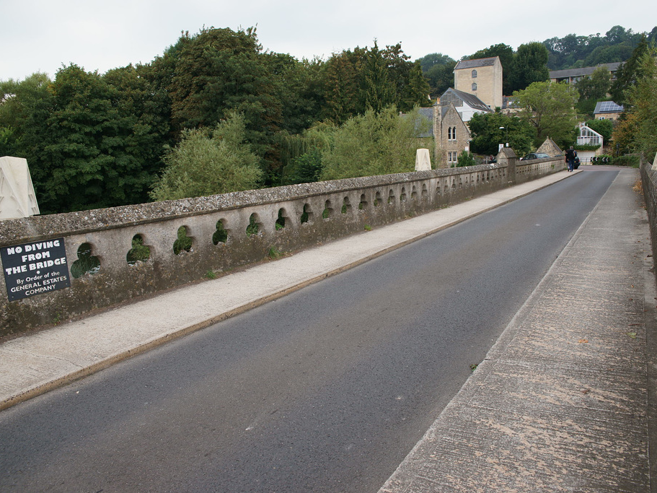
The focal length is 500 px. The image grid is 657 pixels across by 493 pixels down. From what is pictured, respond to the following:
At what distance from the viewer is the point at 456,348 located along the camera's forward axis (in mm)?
5612

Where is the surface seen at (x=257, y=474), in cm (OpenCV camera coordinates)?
(-50, 160, 354)

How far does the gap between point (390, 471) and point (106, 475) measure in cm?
201

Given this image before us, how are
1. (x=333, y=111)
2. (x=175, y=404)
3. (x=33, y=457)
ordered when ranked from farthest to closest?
(x=333, y=111)
(x=175, y=404)
(x=33, y=457)

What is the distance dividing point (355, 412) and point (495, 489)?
55.4 inches

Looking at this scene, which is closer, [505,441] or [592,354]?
[505,441]

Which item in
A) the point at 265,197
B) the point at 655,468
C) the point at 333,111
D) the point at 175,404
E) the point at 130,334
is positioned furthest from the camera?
the point at 333,111

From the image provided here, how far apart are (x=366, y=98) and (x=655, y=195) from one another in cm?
5272

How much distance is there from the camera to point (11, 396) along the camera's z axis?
4.73 meters

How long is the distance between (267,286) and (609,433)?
5.55 metres

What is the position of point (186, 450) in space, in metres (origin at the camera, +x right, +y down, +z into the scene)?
(-1.08, 1.55, 3.87)

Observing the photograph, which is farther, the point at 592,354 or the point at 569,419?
the point at 592,354

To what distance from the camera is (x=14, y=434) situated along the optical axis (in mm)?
4243

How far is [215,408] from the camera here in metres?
4.49

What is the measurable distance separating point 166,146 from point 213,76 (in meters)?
9.40

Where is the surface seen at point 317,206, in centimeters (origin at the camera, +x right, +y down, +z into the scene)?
(-25, -94, 1167)

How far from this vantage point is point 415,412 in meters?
4.29

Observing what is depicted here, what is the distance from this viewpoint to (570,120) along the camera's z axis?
258 ft

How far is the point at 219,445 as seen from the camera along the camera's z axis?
3.91m

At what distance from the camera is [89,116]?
4299 cm

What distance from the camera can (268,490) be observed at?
3.37m

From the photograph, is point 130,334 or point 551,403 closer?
point 551,403

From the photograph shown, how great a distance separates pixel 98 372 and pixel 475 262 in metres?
6.99
